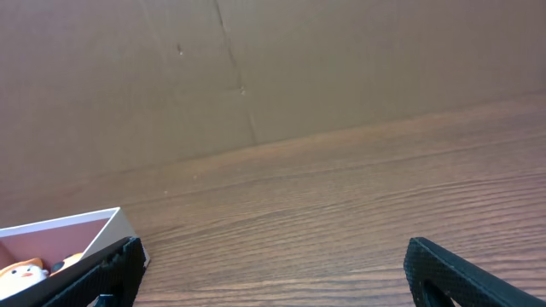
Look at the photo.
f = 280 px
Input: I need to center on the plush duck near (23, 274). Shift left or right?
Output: left
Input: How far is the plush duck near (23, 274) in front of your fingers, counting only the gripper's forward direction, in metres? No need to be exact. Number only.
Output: 0.18
